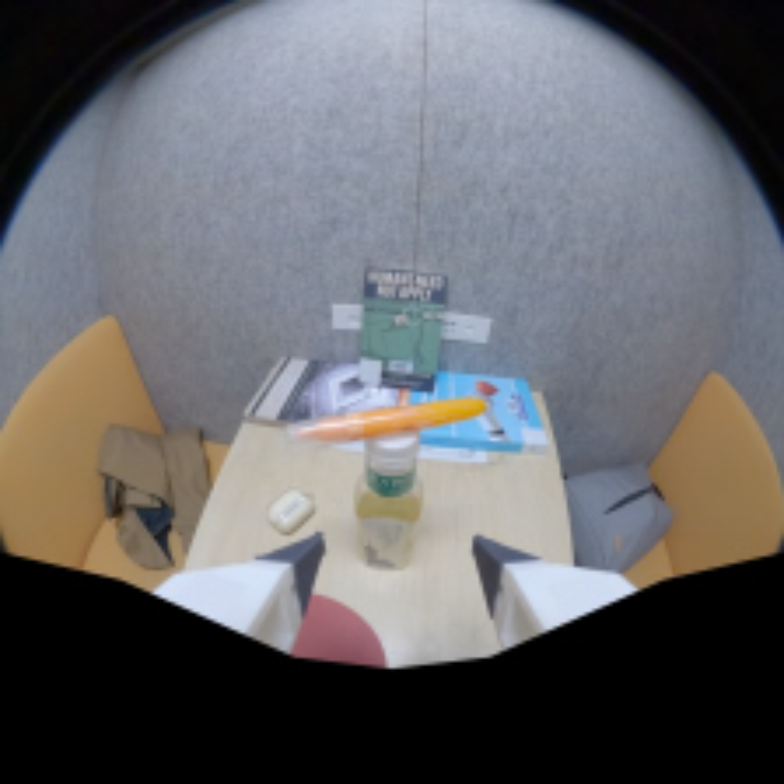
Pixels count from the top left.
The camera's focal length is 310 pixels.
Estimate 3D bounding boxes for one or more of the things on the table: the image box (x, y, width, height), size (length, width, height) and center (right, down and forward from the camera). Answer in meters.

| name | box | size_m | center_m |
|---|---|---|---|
| clear plastic bottle | [354, 434, 70, 136] | [0.058, 0.035, 0.204] | [-0.006, 0.122, 0.261] |

